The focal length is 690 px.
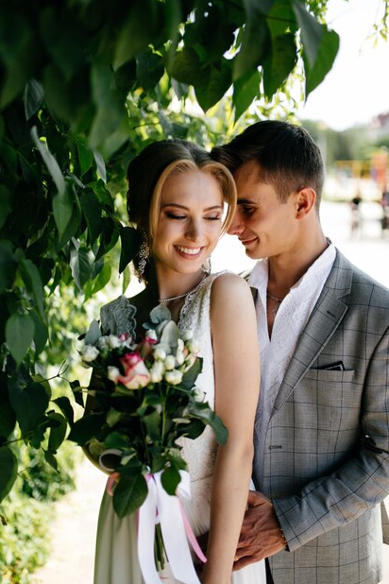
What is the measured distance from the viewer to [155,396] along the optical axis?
1.35 meters

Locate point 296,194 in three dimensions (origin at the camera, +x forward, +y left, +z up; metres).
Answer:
(2.24, -0.34, 0.32)

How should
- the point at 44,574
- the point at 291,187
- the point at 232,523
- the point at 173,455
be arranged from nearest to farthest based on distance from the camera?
the point at 173,455 → the point at 232,523 → the point at 291,187 → the point at 44,574

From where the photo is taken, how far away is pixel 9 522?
3451 mm

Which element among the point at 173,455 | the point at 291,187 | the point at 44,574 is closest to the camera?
the point at 173,455

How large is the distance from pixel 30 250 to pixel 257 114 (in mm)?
1900

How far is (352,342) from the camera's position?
200 cm

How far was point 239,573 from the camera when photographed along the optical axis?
191cm

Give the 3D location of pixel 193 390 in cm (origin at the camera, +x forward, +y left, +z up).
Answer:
(140, 0, -20)

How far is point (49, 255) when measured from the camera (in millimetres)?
1661

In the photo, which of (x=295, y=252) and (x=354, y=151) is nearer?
(x=295, y=252)

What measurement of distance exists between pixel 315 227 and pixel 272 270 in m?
0.23

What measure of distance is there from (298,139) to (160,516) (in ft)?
4.39

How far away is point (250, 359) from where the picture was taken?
174 cm

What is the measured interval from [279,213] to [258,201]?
77 mm

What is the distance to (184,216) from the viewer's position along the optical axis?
186cm

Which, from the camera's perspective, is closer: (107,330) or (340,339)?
(107,330)

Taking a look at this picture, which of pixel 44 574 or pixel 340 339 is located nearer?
pixel 340 339

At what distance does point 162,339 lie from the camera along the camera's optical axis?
1.44m

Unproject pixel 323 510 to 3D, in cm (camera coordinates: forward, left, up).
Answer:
(197, -37, -63)

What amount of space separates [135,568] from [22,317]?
41.0 inches

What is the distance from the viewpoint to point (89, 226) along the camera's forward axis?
4.84 ft

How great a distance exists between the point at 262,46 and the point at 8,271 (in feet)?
1.60
